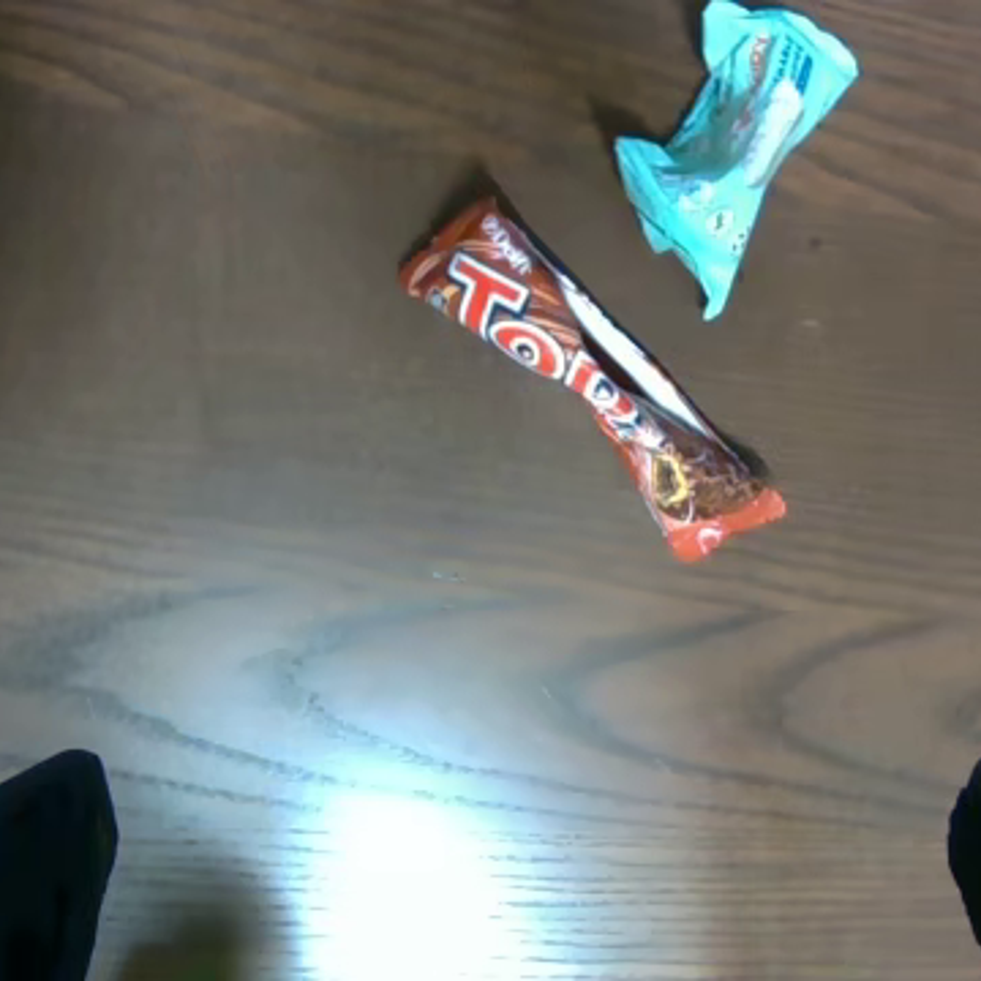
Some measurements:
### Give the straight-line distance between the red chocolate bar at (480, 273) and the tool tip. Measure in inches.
The red chocolate bar is 10.1 inches away.

